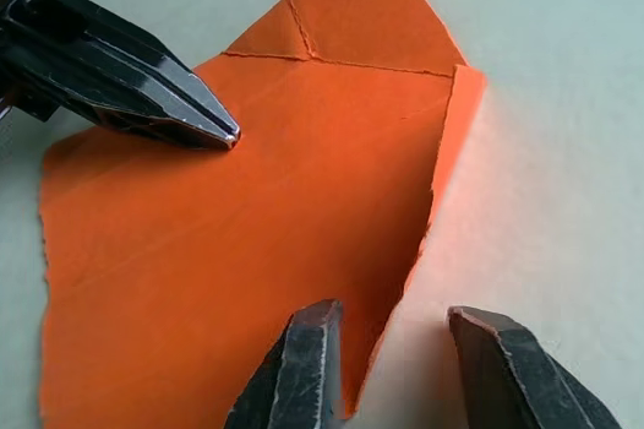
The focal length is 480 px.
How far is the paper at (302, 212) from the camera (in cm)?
12.9
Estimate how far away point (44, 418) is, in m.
0.12
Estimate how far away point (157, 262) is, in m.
0.14
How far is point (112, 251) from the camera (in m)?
0.14
